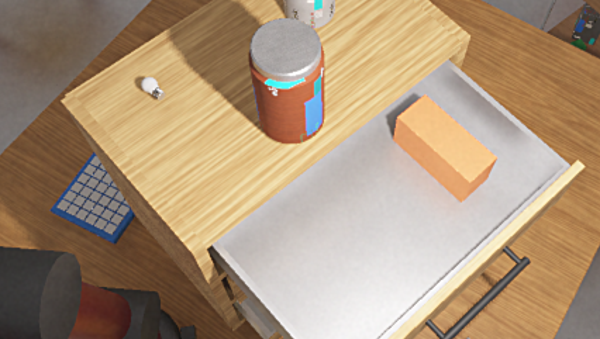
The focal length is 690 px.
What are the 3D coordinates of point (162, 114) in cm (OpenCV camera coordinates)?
(-16.9, -6.8, 87.3)

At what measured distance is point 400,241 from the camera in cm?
91.2

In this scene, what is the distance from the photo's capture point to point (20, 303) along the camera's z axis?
2.044 ft

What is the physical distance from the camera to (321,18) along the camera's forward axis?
90.6 centimetres

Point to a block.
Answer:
(444, 148)

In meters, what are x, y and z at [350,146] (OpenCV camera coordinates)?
(0.072, -0.032, 0.978)

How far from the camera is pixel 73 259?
686 mm

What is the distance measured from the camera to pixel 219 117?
0.869 m

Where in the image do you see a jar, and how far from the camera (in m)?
(288, 79), 0.721 m

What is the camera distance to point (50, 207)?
1241 millimetres

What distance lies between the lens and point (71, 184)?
4.079 ft

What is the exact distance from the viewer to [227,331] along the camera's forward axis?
3.712 ft
